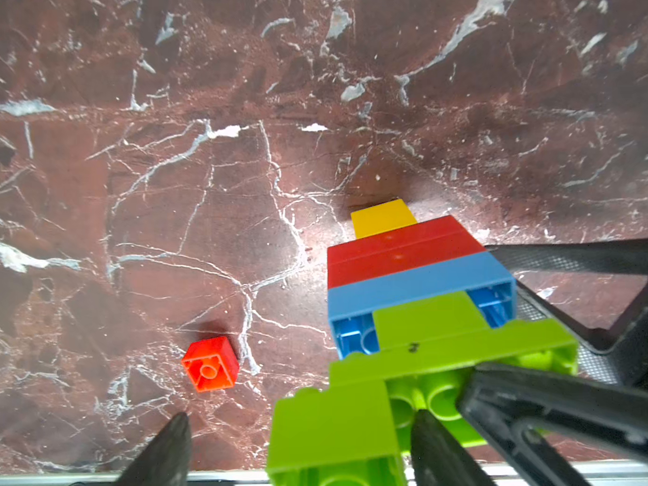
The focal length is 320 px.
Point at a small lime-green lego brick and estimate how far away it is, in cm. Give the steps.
Pixel: (335, 470)
Edge pixels: (271, 479), (399, 449)
Apparent size = sqrt((399 - 271)**2 + (479 - 449)**2) = 131 px
Actual size ~ 3.2 cm
Depth = focal length * actual size / apparent size = 320 * 3.2 / 131 = 7.8 cm
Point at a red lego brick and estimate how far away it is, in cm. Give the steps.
Pixel: (209, 358)
Edge pixels: (186, 369), (236, 359)
Apparent size = sqrt((236 - 186)**2 + (369 - 359)**2) = 51 px
Actual size ~ 3.9 cm
Depth = focal length * actual size / apparent size = 320 * 3.9 / 51 = 24.5 cm
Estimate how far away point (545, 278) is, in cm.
21.0
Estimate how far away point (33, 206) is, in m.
0.23
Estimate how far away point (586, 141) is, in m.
0.17
